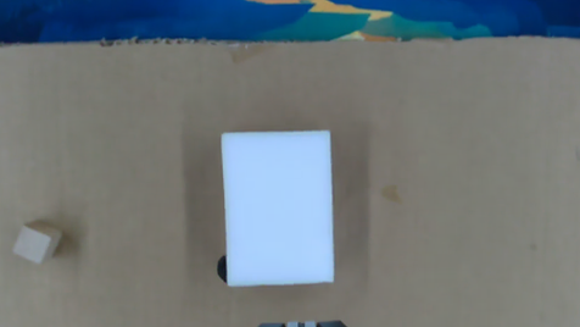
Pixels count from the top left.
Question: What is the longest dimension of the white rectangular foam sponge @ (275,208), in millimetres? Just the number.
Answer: 98

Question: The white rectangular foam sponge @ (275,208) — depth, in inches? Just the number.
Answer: 13.7

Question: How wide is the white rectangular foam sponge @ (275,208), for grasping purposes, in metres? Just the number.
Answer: 0.067

